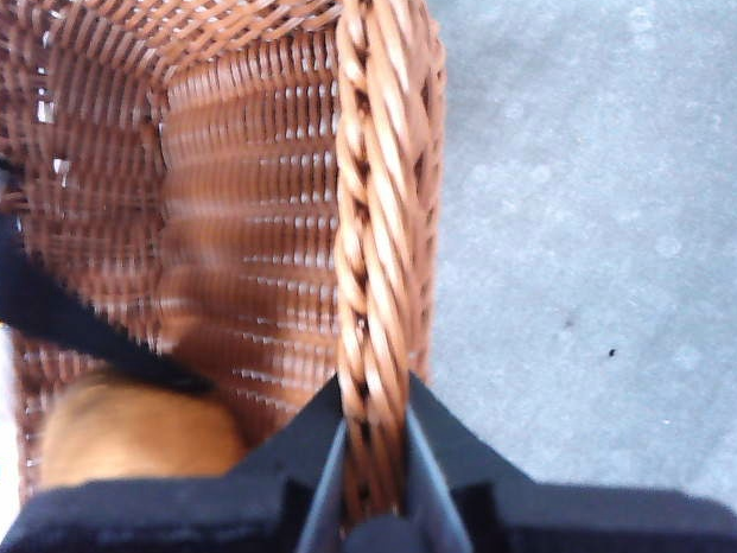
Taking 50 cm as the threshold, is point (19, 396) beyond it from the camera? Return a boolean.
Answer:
False
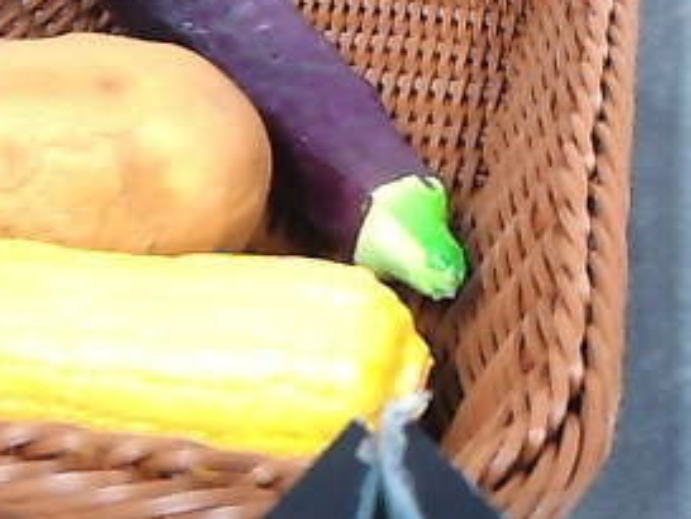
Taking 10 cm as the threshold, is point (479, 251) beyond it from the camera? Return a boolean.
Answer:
True
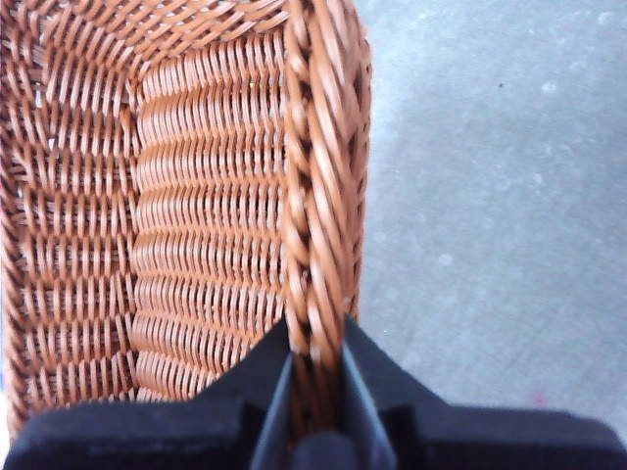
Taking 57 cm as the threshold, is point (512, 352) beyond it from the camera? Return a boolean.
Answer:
False
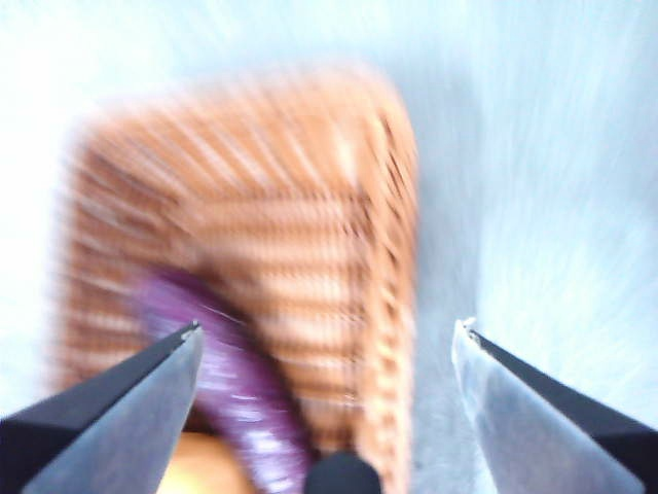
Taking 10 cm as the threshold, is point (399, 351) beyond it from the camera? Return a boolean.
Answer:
True
